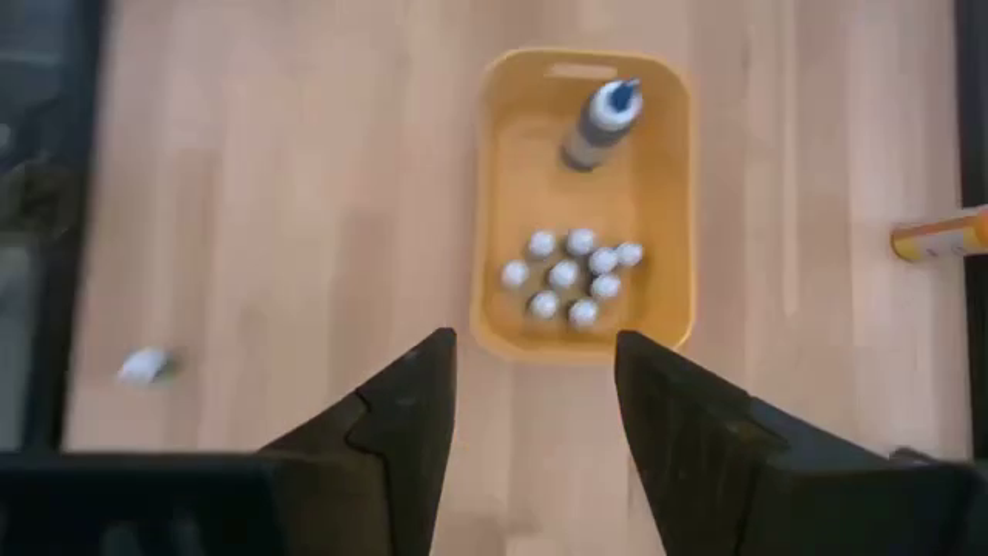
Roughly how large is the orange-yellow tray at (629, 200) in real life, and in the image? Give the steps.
Physical size ≈ 20.3 cm
Opposite edges: (582, 53), (582, 360)
Size in pixels = 360 - 53 = 307 px
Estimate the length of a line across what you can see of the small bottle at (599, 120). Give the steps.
Physical size ≈ 3.1 cm
Opposite edges: (583, 108), (621, 136)
Size in pixels = √((621 - 583)² + (136 - 108)²) = 47 px
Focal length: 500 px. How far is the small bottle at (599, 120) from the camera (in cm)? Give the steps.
Distance from the camera = focal length · physical size / size in pixels = 500 · 3.1 / 47 = 33.0 cm
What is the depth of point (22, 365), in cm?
36.8
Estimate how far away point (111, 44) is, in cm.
39.4
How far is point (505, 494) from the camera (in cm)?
37.9
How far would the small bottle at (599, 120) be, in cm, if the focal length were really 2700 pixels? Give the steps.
Distance from the camera = focal length · physical size / size in pixels = 2700 · 3.1 / 47 = 178.1 cm
